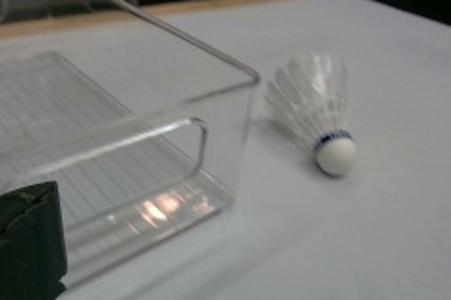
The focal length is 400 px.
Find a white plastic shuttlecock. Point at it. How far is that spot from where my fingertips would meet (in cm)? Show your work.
Where the fingertips would meet: pixel (255, 210), depth: about 11.4 cm
White plastic shuttlecock: pixel (306, 95), depth: about 26.9 cm
Forward = object depth - fingertip depth = 26.9 - 11.4 = 15.5 cm
Right of the fingertips: about 4.8 cm
Down from the fingertips: about -6.8 cm
Distance = sqrt(forward^2 + right^2 + down^2) = sqrt(15.5^2 + 4.8^2 + (-6.8)^2) = 17.6 cm
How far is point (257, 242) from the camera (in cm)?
20.9
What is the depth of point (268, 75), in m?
0.377
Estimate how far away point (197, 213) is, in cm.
21.9
